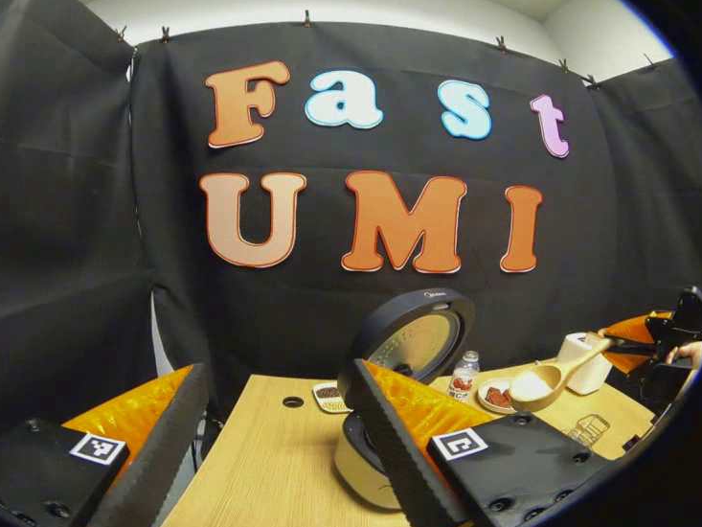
Please tell me the depth of point [65, 177] as seen from the camera.
452 mm
Checking: how far is point [155, 109] from my camera right now?
747 mm
Give me the depth of point [297, 432].
622 mm
